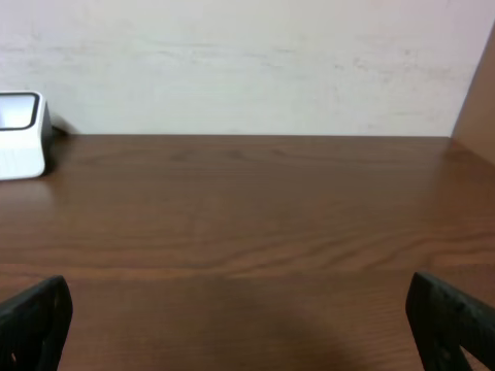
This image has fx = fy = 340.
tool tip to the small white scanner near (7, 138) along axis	33.1 centimetres
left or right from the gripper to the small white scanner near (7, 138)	left
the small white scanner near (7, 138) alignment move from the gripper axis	left: 28.7 centimetres; down: 5.0 centimetres
